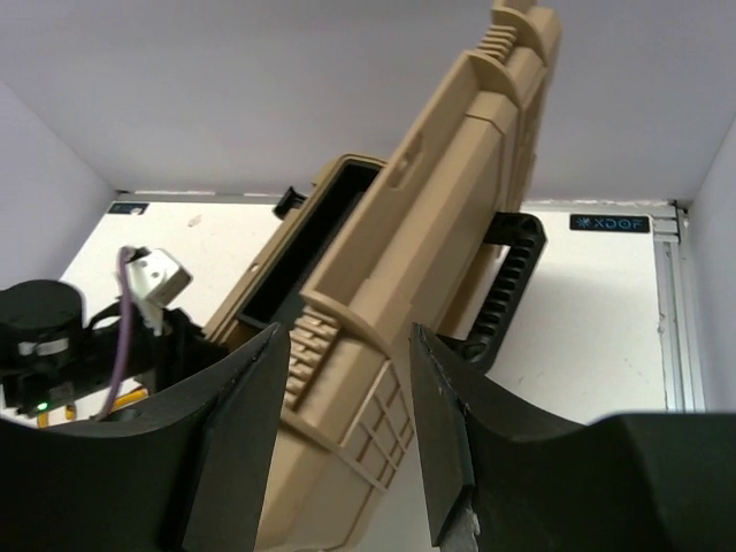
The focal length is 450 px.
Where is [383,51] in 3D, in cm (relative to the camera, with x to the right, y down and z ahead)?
(2.1, -31.6, 61.0)

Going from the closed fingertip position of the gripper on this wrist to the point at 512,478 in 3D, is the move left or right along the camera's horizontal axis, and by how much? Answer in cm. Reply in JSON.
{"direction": "right", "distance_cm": 2.3}

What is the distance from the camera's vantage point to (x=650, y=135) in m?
0.610

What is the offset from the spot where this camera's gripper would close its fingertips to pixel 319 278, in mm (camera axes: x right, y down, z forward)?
(-20, -19, 92)

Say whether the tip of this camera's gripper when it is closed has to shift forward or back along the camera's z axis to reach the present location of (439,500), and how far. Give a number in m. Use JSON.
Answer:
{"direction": "back", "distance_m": 0.057}

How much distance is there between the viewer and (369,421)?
0.887 ft

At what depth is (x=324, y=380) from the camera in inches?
9.27

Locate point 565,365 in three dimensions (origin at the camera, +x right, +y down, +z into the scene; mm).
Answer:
(257, 107, 586)

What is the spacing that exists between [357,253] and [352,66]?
1.592 ft

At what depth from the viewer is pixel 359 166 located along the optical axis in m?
0.647

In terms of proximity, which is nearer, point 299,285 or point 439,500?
point 439,500

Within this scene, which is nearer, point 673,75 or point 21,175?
point 673,75

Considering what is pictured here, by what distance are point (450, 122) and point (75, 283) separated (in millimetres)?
922

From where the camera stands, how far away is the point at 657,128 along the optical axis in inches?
23.60

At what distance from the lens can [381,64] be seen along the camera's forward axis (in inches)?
24.79

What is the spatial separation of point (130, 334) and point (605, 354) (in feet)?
1.804

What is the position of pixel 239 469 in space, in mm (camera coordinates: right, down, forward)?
(-26, 38, 92)

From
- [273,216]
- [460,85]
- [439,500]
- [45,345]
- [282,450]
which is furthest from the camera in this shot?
[273,216]

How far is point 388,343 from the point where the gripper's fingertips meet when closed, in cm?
11.0

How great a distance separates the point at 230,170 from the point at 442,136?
0.714 metres

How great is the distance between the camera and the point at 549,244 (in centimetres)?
69.2

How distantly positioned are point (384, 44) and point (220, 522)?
2.092 ft

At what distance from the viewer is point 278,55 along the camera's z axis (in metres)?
0.658

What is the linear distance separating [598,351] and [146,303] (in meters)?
0.536

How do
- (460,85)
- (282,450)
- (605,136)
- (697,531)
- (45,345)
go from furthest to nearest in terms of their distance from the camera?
(605,136) > (45,345) > (460,85) > (282,450) > (697,531)

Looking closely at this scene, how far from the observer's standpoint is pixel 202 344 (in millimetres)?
471

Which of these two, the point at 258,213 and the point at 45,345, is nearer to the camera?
the point at 45,345
